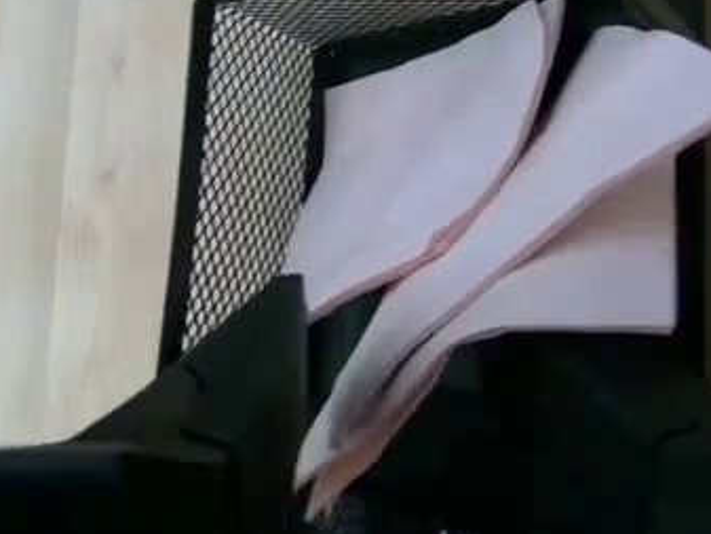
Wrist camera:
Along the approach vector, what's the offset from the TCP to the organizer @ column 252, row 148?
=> 60 mm
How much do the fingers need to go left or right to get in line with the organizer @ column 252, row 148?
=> 27 mm left
